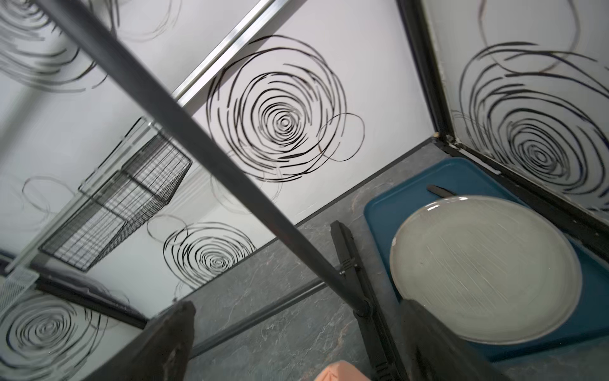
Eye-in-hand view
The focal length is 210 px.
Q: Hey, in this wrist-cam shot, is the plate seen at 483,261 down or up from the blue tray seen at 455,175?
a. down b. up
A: a.
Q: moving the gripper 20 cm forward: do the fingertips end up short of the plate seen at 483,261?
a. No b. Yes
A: a.
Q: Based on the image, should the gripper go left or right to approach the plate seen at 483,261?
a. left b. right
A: b.
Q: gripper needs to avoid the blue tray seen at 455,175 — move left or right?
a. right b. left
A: b.
